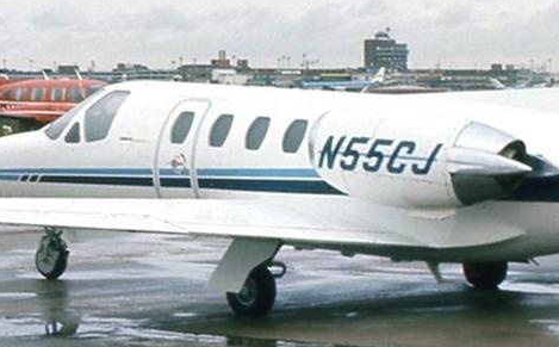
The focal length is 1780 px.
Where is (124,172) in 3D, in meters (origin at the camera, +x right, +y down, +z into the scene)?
(-1.92, -0.01, 22.26)

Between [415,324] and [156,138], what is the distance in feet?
15.9

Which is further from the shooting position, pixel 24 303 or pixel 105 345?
pixel 24 303

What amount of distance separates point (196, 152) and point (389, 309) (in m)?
3.22

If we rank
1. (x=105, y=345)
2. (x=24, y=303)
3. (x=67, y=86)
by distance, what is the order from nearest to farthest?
1. (x=105, y=345)
2. (x=24, y=303)
3. (x=67, y=86)

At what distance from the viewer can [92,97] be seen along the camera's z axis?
2348 centimetres

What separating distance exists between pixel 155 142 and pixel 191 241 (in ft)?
22.9

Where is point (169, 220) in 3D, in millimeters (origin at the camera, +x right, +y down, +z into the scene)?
(-1180, 503, 19332)

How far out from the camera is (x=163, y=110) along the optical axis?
22.1 metres

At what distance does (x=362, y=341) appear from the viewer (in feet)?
57.3

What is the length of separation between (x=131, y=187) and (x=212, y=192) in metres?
1.41

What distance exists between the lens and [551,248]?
1887 centimetres

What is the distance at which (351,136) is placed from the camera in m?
19.7

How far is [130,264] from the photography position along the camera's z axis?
25100mm

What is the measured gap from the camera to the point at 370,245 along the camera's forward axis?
1933 cm

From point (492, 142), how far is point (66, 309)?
17.3 feet

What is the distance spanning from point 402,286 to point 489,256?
308 centimetres

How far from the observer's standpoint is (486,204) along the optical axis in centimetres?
1881

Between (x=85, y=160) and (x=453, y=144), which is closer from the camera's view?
(x=453, y=144)

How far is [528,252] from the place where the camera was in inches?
749

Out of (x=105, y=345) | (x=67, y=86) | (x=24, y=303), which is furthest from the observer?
(x=67, y=86)

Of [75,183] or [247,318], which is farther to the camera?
[75,183]

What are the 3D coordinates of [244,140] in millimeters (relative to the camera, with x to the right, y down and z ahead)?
(-405, -392, 21035)
